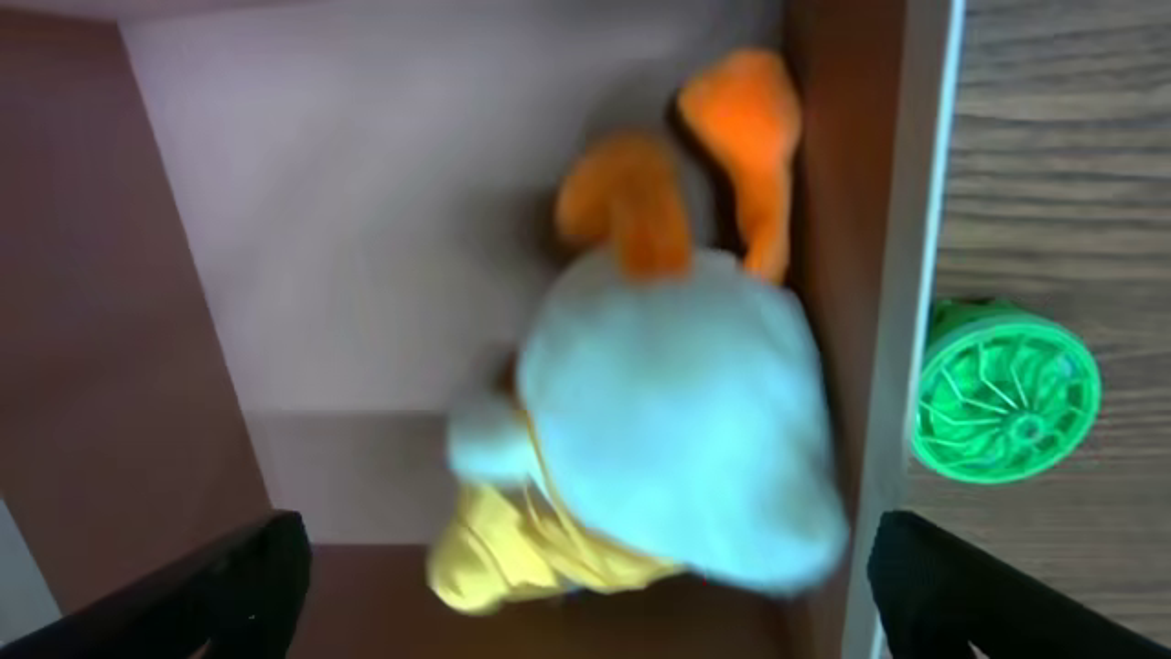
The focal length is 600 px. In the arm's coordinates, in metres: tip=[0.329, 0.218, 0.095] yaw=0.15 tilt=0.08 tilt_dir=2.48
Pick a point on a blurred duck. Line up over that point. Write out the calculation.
Blurred duck: pixel (677, 421)
Where the gripper would land: (590, 429)
Gap right in the image ≈ 0.019 m
Gap up in the image ≈ 0.003 m
Image right, in the arm's axes = (cos(yaw), sin(yaw)) = (cos(0.15), sin(0.15)) = (0.989, 0.149)
Image up, in the arm's axes = (-sin(yaw), cos(yaw)) = (-0.149, 0.989)
Move = gap right · image right + gap up · image up = 0.019 · (0.989, 0.149) + 0.003 · (-0.149, 0.989) = (0.018, 0.006) m
Target = tip + move = (0.329, 0.218) + (0.018, 0.006) = (0.347, 0.224) m
Distance to move = √(0.018² + 0.006²) = 0.019 m
Lined up before moving (within 0.02 m)? 0.019 < 0.02, so yes
